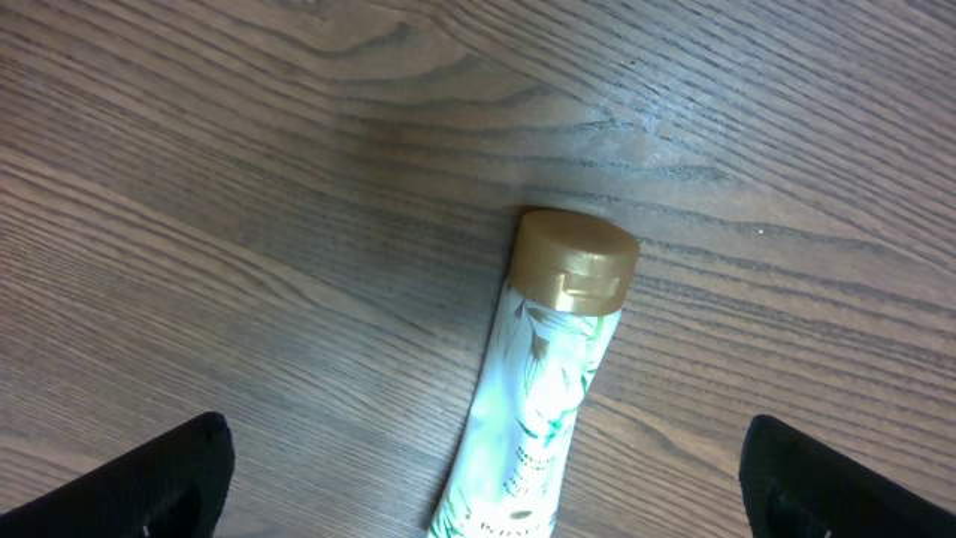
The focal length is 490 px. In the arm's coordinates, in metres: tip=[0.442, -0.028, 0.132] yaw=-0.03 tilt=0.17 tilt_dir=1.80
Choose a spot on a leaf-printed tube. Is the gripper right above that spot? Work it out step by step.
Leaf-printed tube: pixel (575, 253)
Going straight down, the gripper lands at: (491, 260)
Gap right in the picture ≈ 0.032 m
Gap up in the picture ≈ 0.017 m
Picture right, in the arm's axes = (cos(yaw), sin(yaw)) = (cos(-0.03), sin(-0.03)) = (1.000, -0.030)
Picture up, in the arm's axes = (-sin(yaw), cos(yaw)) = (0.030, 1.000)
Move = gap right * picture right + gap up * picture up = 0.032 * (1.000, -0.030) + 0.017 * (0.030, 1.000) = (0.033, 0.016) m
Goal = tip + move = (0.442, -0.028) + (0.033, 0.016) = (0.475, -0.012) m
Distance to move = sqrt(0.033^2 + 0.016^2) = 0.037 m
Lined up (within 0.02 m)? 0.037 >= 0.02, so no
